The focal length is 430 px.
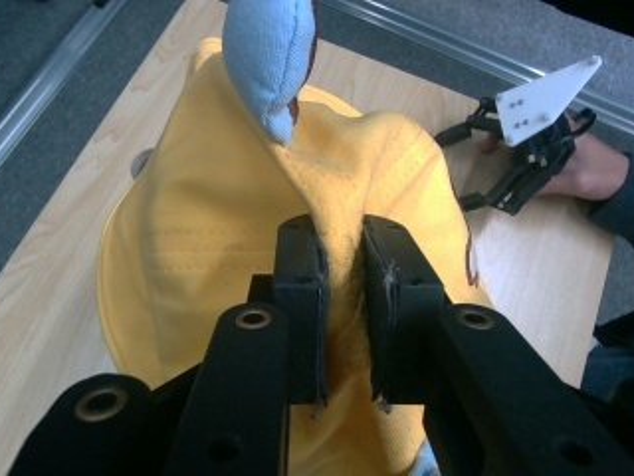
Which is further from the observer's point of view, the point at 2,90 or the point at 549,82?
the point at 2,90

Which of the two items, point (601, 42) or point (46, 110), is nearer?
point (46, 110)

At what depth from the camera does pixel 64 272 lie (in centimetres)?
44.1

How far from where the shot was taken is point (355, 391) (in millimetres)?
98

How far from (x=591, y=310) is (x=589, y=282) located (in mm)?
30

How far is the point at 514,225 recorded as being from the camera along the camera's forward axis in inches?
19.37

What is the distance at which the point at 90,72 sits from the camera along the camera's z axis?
3.926 ft

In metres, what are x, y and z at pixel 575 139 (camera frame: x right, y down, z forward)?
(0.260, -0.099, 0.441)

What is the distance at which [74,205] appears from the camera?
18.25 inches

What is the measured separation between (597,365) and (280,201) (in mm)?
547

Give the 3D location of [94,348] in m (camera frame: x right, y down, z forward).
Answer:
(-0.225, 0.111, 0.421)

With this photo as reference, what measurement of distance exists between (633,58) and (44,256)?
1.676m

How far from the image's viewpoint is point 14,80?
1.172 metres

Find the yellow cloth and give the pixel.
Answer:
(276, 217)

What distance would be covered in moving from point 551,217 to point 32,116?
1.265 metres

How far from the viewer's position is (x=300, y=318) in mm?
80

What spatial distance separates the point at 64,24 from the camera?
1.239 m

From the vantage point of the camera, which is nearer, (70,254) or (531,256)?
(70,254)

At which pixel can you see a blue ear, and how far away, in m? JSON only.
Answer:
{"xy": [270, 54], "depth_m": 0.090}
